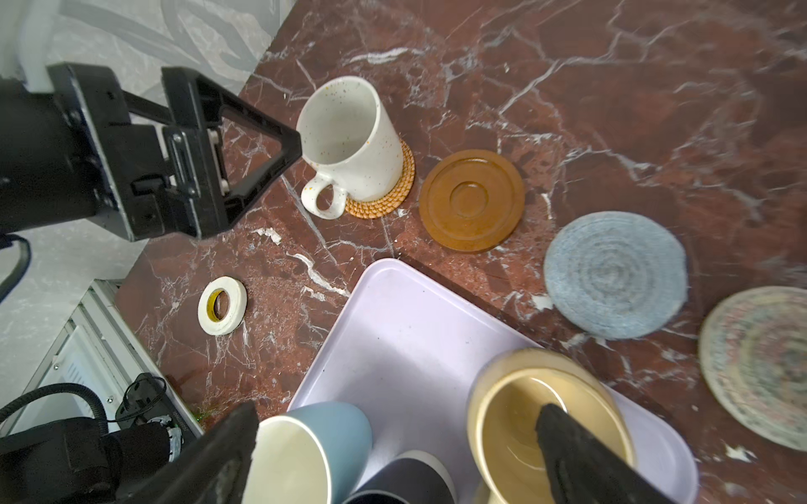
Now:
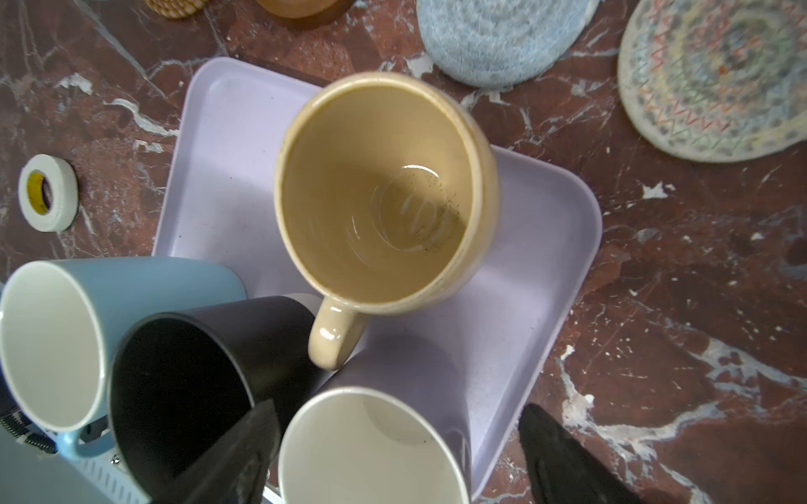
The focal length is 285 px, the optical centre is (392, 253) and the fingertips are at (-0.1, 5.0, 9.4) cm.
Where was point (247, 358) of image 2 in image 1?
out of view
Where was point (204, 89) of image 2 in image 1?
[373, 272]
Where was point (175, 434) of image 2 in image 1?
out of view
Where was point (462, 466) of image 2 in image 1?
out of view
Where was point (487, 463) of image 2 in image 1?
out of view
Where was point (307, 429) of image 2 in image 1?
out of view
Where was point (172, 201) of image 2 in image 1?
[328, 344]
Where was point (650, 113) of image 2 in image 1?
[729, 394]
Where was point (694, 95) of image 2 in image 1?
[763, 390]
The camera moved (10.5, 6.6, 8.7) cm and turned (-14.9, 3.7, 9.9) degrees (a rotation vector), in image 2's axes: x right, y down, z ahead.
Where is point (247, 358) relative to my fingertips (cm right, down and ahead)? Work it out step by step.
Same point in image 1: out of view, so can't triangulate
Depth ~ 12.1 cm
Right of the camera ~ -6.1 cm
Down from the camera ~ 4.2 cm
From the fingertips = (right, down, depth) - fingertips = (-6.1, 4.2, 12.1) - (-0.1, 5.0, 9.4) = (-6.0, -0.8, 2.7) cm
Between the fingers? no
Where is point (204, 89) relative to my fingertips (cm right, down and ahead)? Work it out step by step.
Same point in image 1: (373, 272)
Lens distortion: small
With the camera's turn undone = (373, 272) rotated by (14.9, -3.7, -9.9) degrees = (351, 202)
Parallax in x = 351 - 204 = 147 px
Pixels from centre = 351 - 392 = -41 px
Depth = (focal length * move right - pixels from centre * move ahead) / parallax = (285 * 10.5 - (-41) * 8.7) / 147 = (2992.5 - (-356.7)) / 147 = 3349.2 / 147 = 22.8 cm
Right of the camera ~ -15.1 cm
Down from the camera ~ -12.3 cm
From the fingertips = (right, down, depth) - fingertips = (-15.1, -12.3, 22.8) - (-0.1, 5.0, 9.4) = (-15.0, -17.3, 13.4) cm
Between the fingers? no
